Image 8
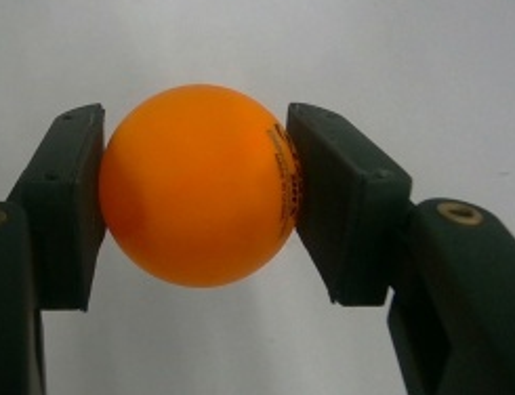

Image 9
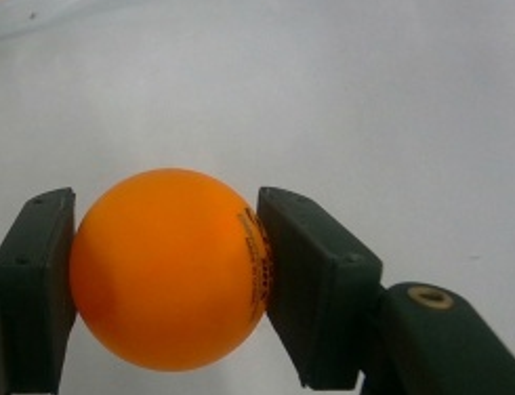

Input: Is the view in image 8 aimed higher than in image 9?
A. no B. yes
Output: A.
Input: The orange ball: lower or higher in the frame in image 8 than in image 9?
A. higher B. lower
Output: A.
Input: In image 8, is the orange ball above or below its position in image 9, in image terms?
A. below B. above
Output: B.
